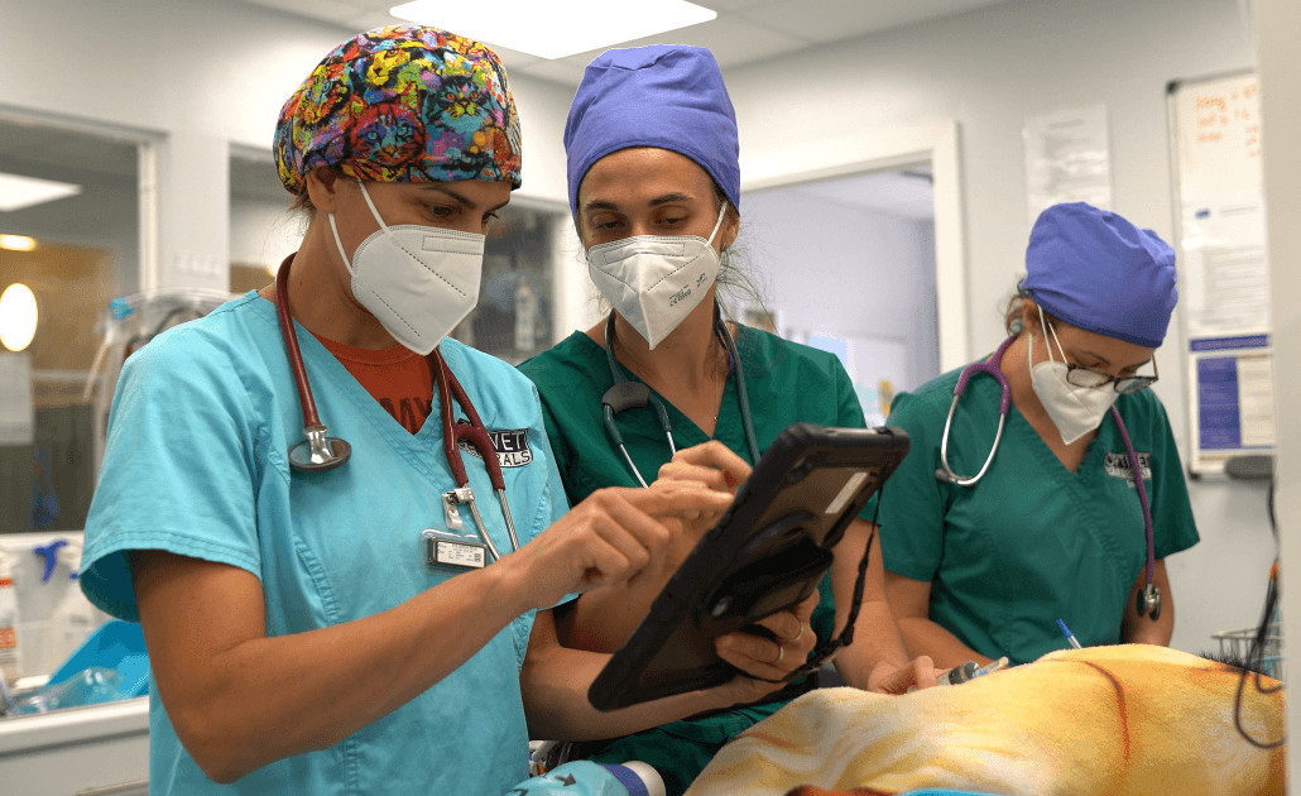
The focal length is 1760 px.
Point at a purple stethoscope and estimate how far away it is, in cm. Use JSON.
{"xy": [1003, 406], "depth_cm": 214.9}
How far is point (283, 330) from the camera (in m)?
1.453
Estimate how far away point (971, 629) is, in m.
2.068
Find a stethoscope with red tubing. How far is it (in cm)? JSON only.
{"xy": [452, 432], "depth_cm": 150.9}
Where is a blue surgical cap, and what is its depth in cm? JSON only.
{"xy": [654, 113], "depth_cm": 172.7}
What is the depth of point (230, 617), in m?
1.282
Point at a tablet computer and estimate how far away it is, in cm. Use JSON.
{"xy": [752, 559], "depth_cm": 129.9}
